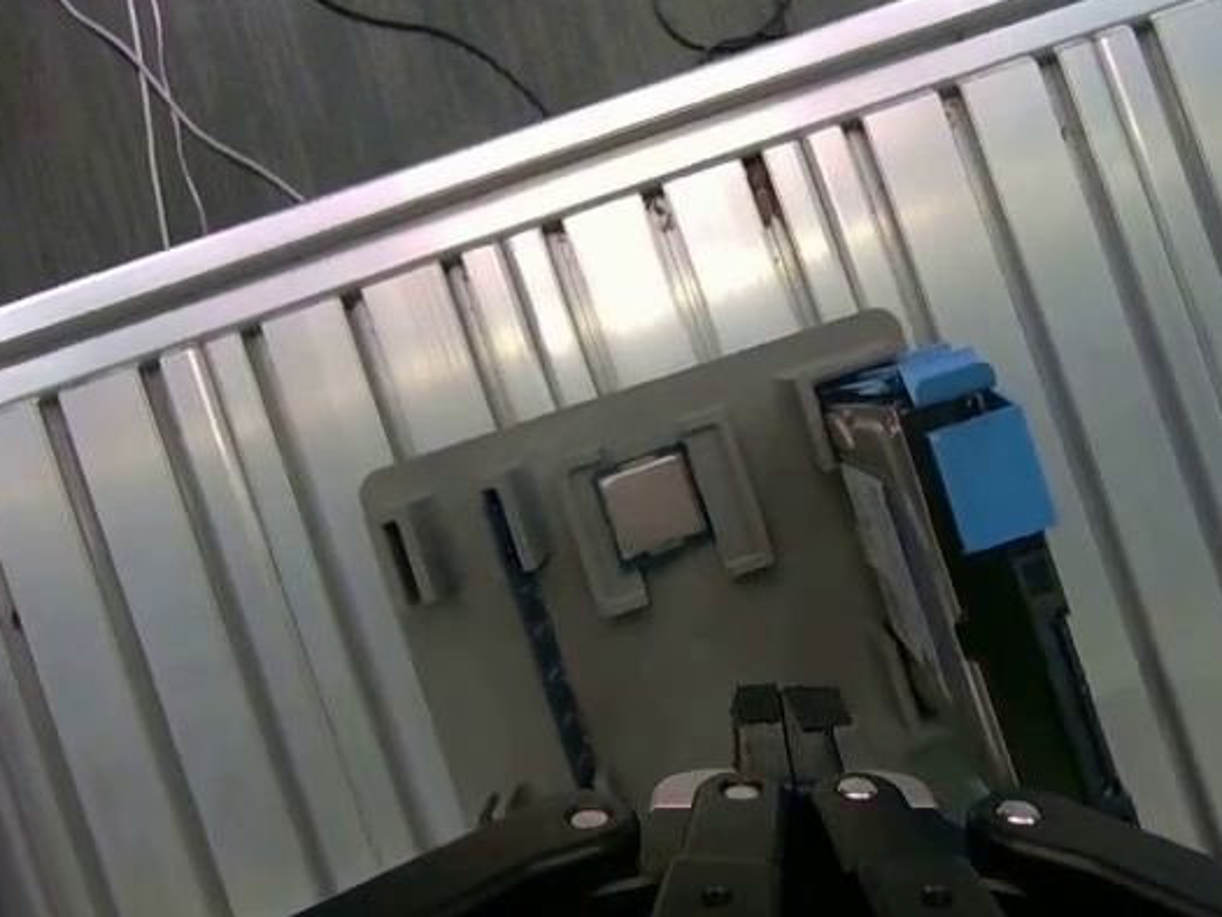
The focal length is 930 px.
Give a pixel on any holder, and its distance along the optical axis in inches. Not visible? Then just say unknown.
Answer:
x=752, y=408, 13.3 in
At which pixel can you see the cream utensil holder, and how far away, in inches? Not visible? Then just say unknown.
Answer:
unknown
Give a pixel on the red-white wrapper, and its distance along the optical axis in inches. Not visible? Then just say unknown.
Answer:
unknown
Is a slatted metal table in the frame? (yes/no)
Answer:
Yes.
